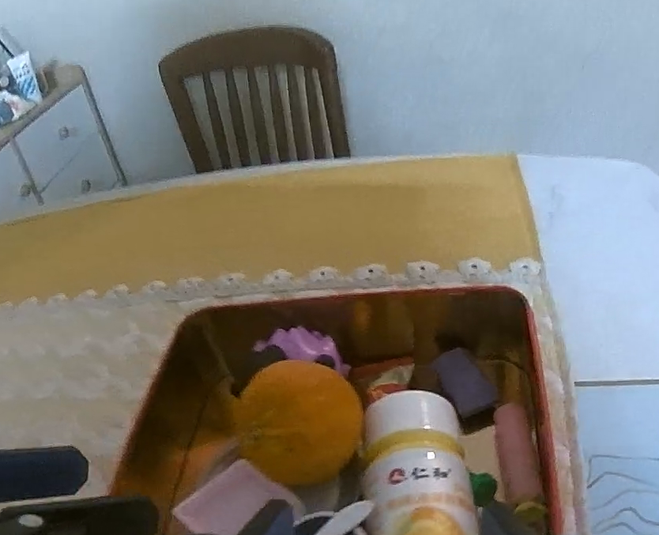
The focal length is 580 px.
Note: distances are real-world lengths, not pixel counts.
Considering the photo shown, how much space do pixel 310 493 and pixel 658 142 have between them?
4.012 ft

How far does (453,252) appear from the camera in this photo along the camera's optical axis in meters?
0.41

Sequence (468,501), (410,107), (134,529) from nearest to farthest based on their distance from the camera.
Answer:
(134,529) < (468,501) < (410,107)

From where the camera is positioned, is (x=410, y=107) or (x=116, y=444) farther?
(x=410, y=107)

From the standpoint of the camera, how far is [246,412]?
234 mm

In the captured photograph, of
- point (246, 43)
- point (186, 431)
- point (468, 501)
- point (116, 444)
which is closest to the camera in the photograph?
point (468, 501)

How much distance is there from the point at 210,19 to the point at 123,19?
20.3 centimetres

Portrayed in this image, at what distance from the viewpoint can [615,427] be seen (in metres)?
0.27

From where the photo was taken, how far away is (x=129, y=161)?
1.38 metres

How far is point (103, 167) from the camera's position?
132.1cm

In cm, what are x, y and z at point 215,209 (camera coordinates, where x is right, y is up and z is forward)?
(-10.5, 5.6, 53.7)

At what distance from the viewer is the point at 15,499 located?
173mm

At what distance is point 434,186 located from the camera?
489 mm

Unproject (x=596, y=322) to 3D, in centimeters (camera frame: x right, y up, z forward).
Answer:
(16.3, -2.9, 33.2)

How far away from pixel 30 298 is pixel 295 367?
373 mm

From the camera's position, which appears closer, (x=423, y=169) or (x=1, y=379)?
(x=1, y=379)

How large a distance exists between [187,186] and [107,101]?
855 millimetres

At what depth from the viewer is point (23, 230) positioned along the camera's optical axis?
0.63 metres

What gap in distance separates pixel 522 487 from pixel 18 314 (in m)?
0.45

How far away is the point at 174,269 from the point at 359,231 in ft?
0.50

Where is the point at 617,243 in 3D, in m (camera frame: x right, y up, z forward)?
(0.206, 0.023, 0.390)

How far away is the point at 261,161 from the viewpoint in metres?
1.27
